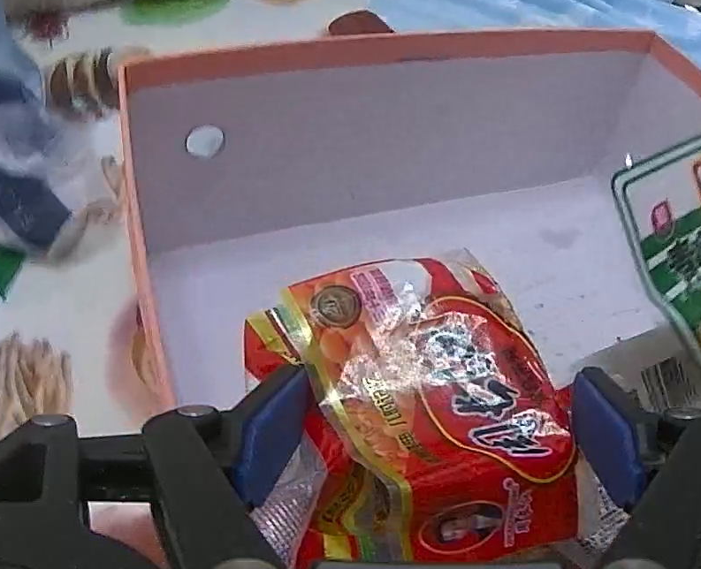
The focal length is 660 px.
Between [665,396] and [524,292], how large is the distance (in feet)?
0.42

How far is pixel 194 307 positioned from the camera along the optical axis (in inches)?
12.77

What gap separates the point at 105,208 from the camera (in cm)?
35.1

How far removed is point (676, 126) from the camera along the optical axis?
1.147 ft

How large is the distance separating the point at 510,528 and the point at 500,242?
10.30 inches

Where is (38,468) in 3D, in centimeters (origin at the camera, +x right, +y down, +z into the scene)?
(-4.7, 2.8, 8.9)

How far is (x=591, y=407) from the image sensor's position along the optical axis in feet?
0.40

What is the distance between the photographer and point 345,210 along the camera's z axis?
0.37 meters

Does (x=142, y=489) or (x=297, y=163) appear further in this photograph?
(x=297, y=163)

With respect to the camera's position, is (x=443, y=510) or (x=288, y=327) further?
(x=288, y=327)

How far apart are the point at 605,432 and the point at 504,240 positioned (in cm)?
27.4

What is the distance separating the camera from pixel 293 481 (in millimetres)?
137

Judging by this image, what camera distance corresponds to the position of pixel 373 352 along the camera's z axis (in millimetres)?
150

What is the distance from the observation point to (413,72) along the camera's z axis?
312 mm

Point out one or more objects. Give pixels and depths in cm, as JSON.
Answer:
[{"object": "red crinkly plastic snack packet", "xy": [433, 413], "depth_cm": 13.9}, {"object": "pink cardboard box", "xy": [356, 59], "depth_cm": 29.6}]

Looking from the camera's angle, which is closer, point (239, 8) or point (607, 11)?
point (239, 8)

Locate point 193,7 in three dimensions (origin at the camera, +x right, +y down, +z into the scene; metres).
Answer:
(-0.138, -0.228, 0.513)

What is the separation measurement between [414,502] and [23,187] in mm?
275
